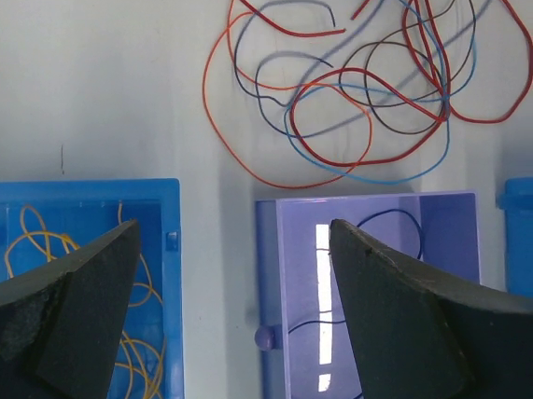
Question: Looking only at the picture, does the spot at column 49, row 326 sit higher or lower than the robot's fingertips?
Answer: Lower

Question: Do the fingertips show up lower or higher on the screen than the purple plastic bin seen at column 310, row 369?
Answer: Higher

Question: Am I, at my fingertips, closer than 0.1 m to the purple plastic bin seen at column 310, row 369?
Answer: No

